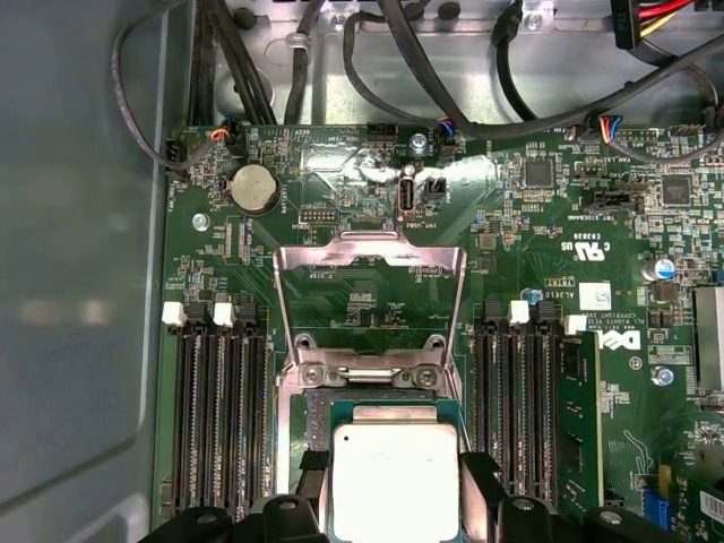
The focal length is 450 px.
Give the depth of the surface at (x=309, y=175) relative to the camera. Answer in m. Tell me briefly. From the viewpoint of this photo, the surface at (x=309, y=175) is 0.196 m away.
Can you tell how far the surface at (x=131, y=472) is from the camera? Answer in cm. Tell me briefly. The camera sees the surface at (x=131, y=472) at a depth of 17.5 cm.
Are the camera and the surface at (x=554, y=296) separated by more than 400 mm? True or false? false
